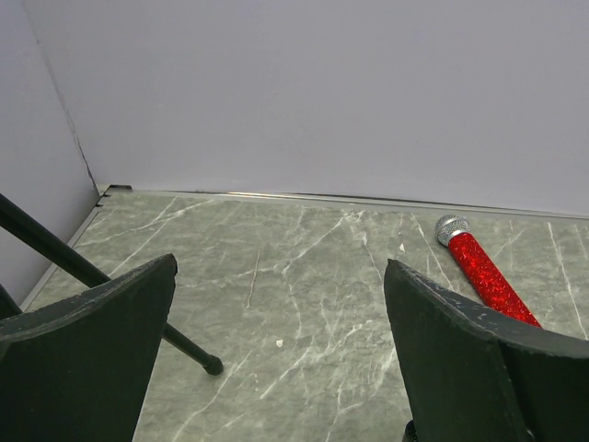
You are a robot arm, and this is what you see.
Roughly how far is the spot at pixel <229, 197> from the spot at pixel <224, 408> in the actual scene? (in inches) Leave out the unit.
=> 14.6
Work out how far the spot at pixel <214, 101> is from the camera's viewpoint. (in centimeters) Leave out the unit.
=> 57.2
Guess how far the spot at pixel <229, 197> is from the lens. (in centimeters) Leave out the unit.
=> 65.5
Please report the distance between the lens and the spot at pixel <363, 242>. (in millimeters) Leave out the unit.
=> 572
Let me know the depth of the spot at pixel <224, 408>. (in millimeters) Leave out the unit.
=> 375
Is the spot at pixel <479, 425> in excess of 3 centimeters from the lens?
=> yep
